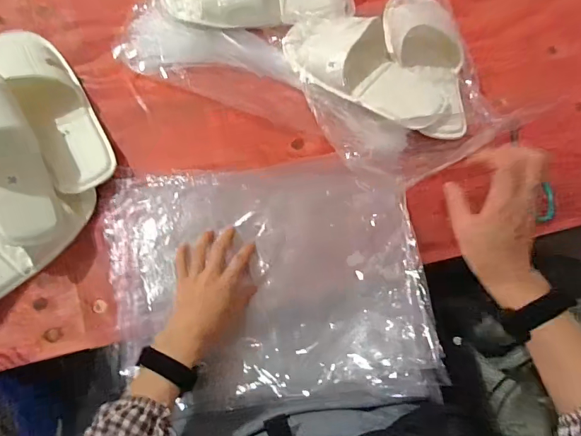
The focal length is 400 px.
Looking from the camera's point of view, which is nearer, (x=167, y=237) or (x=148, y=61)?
(x=167, y=237)

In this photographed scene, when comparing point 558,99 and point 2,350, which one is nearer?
point 2,350

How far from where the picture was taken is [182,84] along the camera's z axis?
578 mm

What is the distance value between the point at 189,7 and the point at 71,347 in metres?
0.492

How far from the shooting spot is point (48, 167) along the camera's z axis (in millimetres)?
489

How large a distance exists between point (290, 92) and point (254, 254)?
24.1 cm

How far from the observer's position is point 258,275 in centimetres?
51.5

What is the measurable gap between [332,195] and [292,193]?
0.052 meters

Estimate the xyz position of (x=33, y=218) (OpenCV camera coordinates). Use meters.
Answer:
(-0.312, 0.001, 0.464)

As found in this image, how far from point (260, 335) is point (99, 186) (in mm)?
291

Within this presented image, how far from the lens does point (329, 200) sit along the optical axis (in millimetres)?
536

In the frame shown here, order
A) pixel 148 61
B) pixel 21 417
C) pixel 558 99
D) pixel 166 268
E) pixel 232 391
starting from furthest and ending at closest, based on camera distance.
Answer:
pixel 21 417, pixel 558 99, pixel 148 61, pixel 166 268, pixel 232 391

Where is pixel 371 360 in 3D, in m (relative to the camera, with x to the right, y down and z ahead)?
(0.096, 0.172, 0.466)

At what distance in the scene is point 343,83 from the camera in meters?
0.554

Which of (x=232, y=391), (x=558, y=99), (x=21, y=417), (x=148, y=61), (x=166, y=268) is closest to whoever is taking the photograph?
(x=232, y=391)

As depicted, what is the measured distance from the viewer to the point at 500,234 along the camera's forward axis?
0.408m

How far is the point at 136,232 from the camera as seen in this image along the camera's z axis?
513mm

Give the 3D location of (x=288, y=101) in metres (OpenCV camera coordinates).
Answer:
(-0.005, -0.161, 0.596)

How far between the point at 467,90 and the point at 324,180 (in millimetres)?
240

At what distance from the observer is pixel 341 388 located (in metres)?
0.444

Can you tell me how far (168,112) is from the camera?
56.9 cm

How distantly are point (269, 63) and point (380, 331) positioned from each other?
15.77 inches

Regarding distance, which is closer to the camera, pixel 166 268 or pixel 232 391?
pixel 232 391
